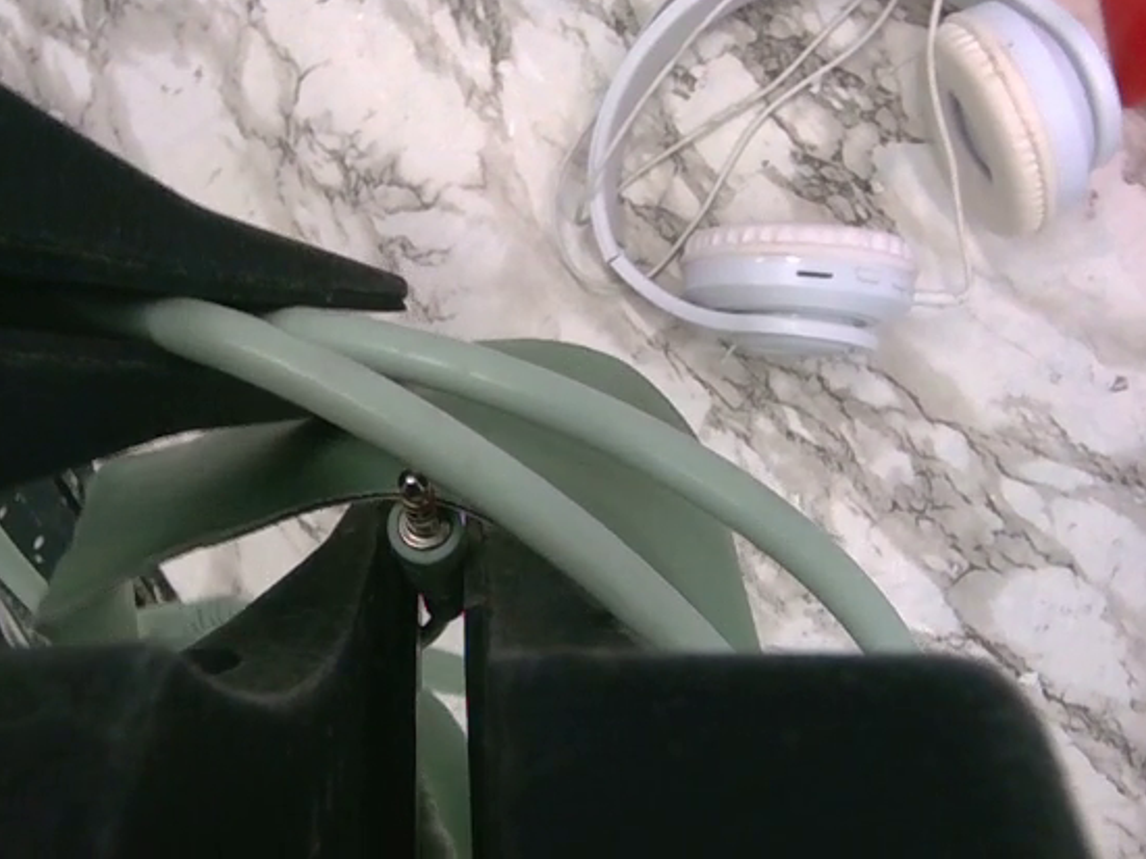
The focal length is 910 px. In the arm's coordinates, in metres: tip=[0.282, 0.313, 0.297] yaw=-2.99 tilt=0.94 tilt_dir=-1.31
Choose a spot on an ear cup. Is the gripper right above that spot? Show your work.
Ear cup: pixel (1011, 94)
Going straight down, the gripper lands at: (554, 438)
Gap right in the image ≈ 0.174 m
Gap up in the image ≈ 0.125 m
Image right, in the arm's axes = (cos(yaw), sin(yaw)) = (cos(-2.99), sin(-2.99)) = (-0.989, -0.151)
Image up, in the arm's axes = (-sin(yaw), cos(yaw)) = (0.151, -0.989)
Move = gap right × image right + gap up × image up = 0.174 × (-0.989, -0.151) + 0.125 × (0.151, -0.989) = (-0.153, -0.150) m
Goal = tip + move = (0.282, 0.313) + (-0.153, -0.150) = (0.129, 0.163) m
Distance to move = √((-0.153)² + (-0.150)²) = 0.214 m
Lined up (within 0.02 m)? 0.214 ≥ 0.02, so no
